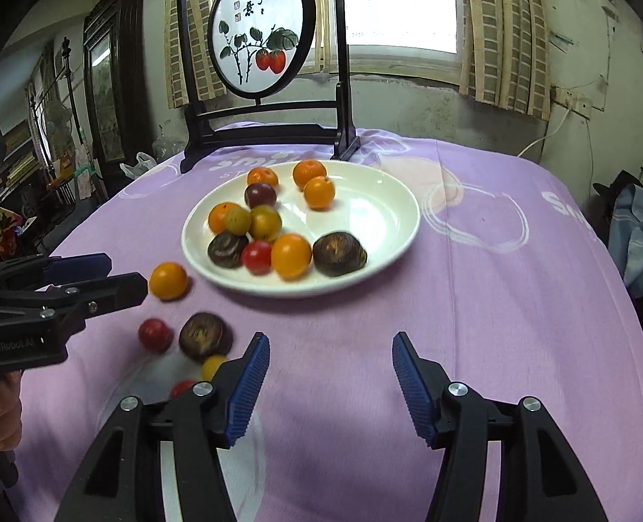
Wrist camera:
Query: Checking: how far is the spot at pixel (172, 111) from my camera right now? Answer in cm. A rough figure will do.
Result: 119
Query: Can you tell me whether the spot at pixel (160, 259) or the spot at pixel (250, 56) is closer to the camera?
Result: spot at pixel (160, 259)
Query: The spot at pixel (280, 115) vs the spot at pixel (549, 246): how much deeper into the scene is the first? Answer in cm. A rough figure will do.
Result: 83
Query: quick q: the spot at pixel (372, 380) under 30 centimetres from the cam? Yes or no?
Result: Yes.
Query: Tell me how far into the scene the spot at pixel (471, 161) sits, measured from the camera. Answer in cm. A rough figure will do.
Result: 40
